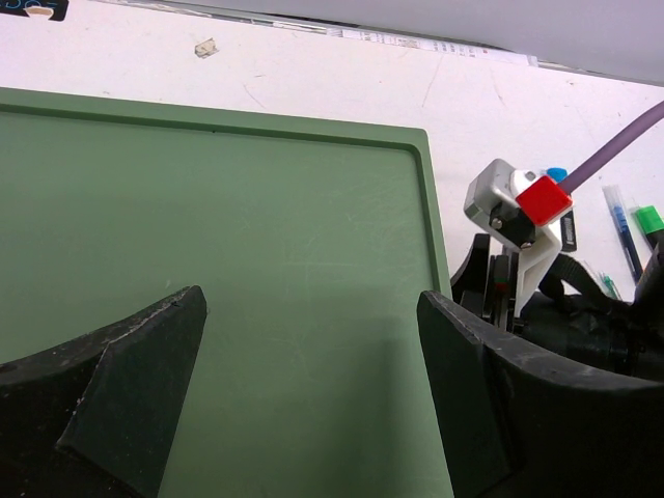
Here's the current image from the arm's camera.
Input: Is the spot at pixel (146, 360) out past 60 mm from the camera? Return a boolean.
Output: true
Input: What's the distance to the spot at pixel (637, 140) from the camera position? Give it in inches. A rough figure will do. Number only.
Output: 22
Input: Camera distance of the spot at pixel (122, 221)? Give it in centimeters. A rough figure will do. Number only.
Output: 16
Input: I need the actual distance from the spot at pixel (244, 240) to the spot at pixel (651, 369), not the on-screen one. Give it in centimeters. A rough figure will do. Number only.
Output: 22
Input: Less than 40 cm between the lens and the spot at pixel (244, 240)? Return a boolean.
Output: true
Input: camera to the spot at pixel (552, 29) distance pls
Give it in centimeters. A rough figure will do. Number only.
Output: 57
